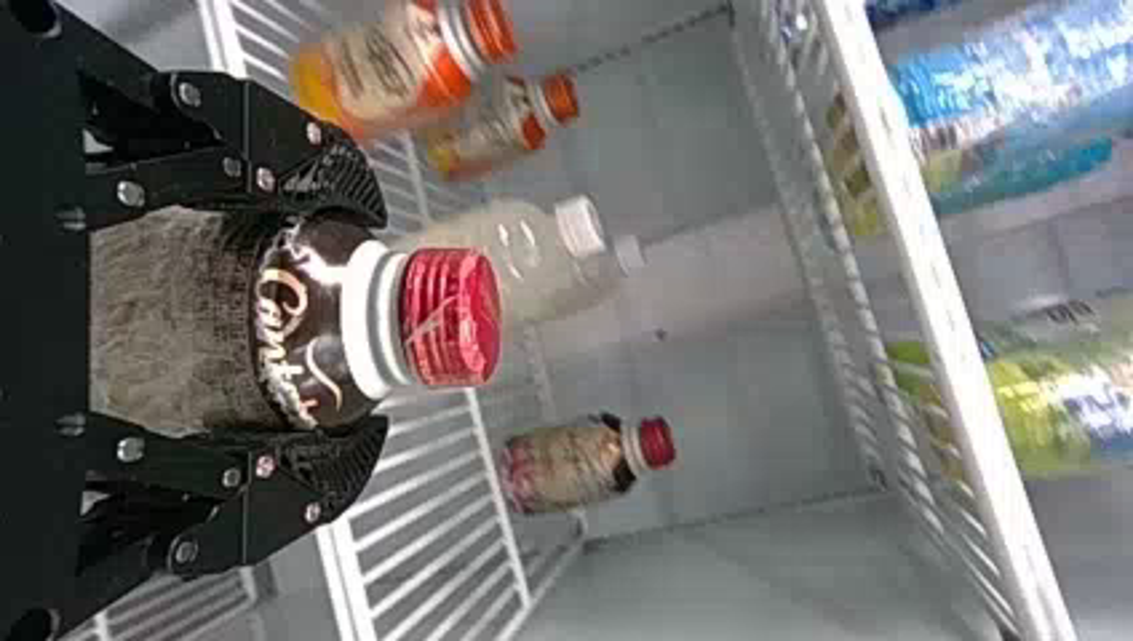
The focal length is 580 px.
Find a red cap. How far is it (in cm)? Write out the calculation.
Position in the image: (450, 295)
Endpoints: (450, 249), (450, 385)
Size in the image = 385 - 249 = 136 px
True size: about 3.8 cm
Depth = focal length * true size / size in the image = 580 * 3.8 / 136 = 16.2 cm
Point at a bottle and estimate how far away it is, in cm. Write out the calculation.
Position in the image: (573, 463)
Endpoints: (504, 481), (672, 439)
Size in the image = sqrt((672 - 504)^2 + (481 - 439)^2) = 173 px
True size: about 12.9 cm
Depth = focal length * true size / size in the image = 580 * 12.9 / 173 = 43.2 cm
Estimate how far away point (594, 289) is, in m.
0.429
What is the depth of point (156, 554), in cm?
10.0
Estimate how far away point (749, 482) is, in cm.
55.5
